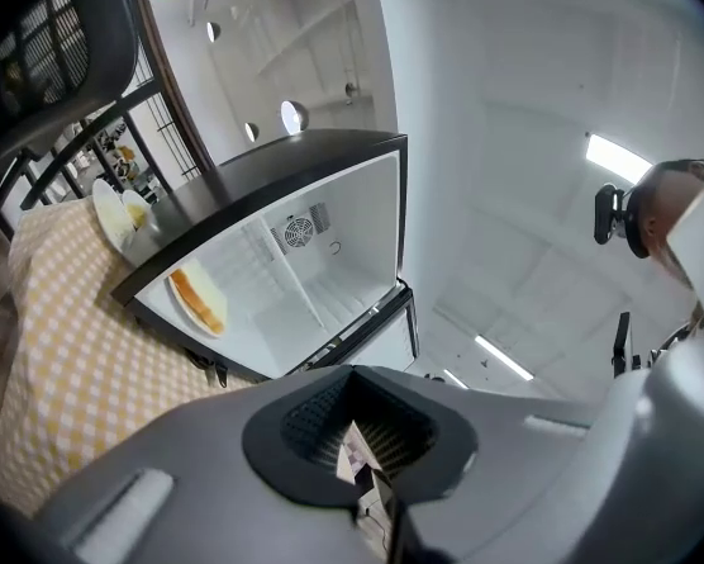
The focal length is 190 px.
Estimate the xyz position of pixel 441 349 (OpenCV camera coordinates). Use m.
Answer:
(2.583, 1.981, 5.094)

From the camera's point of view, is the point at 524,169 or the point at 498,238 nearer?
the point at 524,169

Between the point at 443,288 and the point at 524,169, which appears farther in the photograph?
the point at 443,288

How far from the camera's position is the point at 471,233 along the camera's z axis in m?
2.71

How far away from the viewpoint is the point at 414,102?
1013 millimetres

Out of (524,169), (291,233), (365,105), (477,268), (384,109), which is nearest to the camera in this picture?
(291,233)

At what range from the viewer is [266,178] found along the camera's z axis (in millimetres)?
200

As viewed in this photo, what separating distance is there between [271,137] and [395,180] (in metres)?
4.90

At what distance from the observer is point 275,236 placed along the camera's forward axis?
1.449 feet

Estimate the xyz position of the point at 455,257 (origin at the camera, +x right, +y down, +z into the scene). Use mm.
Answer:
(1894, -438, 3217)

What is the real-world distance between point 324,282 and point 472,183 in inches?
104.64

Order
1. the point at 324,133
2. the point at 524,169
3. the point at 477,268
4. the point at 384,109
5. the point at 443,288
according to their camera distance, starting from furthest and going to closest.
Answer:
the point at 443,288, the point at 477,268, the point at 524,169, the point at 384,109, the point at 324,133

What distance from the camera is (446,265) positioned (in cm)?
317.4

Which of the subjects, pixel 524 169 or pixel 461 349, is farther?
pixel 461 349

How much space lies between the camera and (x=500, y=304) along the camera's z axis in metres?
2.96

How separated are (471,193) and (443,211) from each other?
742mm

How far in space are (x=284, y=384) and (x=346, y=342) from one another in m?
0.41

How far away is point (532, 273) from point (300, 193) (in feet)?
11.03

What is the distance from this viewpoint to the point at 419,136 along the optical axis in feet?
4.05

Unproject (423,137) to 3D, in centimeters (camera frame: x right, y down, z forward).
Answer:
(57.4, -118.1, 126.7)

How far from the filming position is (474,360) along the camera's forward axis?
4217 millimetres

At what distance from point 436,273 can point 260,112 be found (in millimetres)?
4931

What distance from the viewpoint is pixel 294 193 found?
207 millimetres
